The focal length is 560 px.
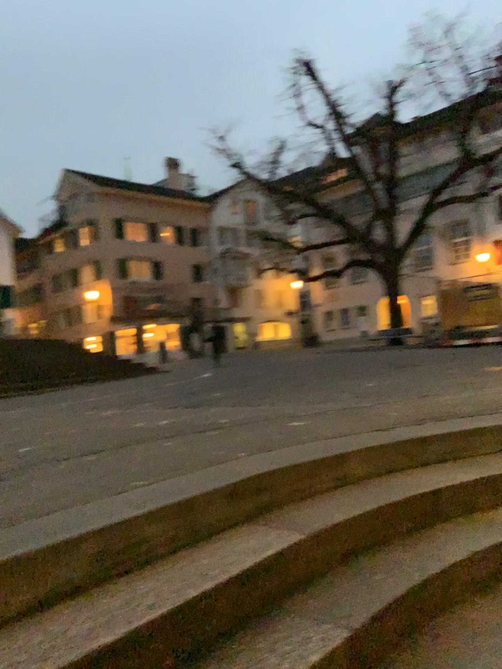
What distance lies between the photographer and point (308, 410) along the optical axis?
4.58 m

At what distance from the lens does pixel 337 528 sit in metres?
2.10

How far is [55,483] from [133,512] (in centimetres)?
76

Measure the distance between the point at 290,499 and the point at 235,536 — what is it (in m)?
0.44

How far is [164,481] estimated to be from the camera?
2.22 metres

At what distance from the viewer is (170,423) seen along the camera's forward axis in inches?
177

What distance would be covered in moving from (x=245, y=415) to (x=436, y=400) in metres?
1.52

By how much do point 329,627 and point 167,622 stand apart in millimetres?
494

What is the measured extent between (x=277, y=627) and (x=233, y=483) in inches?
22.7

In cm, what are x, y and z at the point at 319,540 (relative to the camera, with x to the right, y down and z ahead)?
(25, 78, 205)

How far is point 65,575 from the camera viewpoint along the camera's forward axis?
1567mm

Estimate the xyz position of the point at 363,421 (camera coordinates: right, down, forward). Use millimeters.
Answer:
(747, 616, 3674)

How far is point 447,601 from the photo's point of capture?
1.94 m

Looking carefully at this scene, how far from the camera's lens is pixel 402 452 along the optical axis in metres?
2.86

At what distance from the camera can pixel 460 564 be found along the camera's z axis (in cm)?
203

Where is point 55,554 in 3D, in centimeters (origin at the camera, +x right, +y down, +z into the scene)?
(-55, 64, 157)

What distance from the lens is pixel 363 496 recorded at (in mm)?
2438
